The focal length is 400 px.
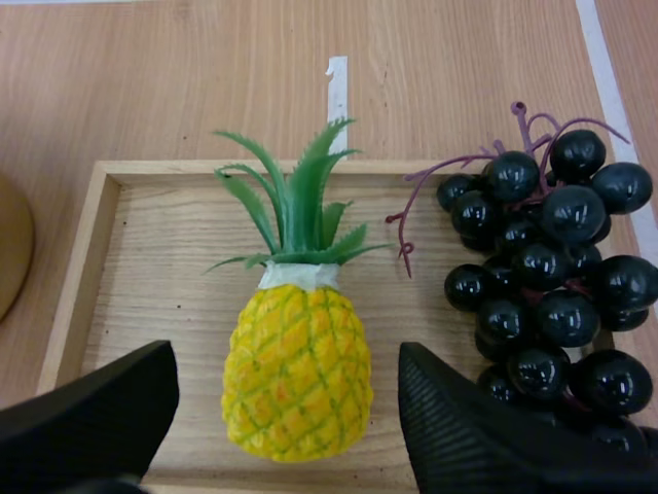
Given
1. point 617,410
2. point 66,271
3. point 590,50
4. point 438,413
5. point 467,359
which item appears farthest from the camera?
point 590,50

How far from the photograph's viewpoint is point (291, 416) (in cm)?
13.0

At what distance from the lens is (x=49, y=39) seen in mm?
278

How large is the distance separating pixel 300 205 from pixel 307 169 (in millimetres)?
14

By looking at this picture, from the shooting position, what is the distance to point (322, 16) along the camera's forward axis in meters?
0.269

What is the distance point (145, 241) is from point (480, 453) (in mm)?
199

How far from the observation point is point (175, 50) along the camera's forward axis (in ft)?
0.880

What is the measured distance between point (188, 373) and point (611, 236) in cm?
22.6

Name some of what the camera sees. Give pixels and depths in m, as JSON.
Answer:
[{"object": "tray", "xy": [144, 257], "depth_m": 0.212}, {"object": "pineapple", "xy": [298, 386], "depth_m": 0.132}]

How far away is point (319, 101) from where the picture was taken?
247mm

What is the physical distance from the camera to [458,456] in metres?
0.074

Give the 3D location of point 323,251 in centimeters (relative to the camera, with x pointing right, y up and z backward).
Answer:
(-0.3, -0.1, -15.2)

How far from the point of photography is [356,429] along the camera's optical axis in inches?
5.55

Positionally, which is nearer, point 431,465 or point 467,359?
point 431,465

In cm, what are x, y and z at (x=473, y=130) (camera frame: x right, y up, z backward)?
(8.3, 7.0, -23.4)

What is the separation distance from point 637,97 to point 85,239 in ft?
1.047

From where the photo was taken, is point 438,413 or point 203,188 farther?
point 203,188

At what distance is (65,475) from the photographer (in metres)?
0.069
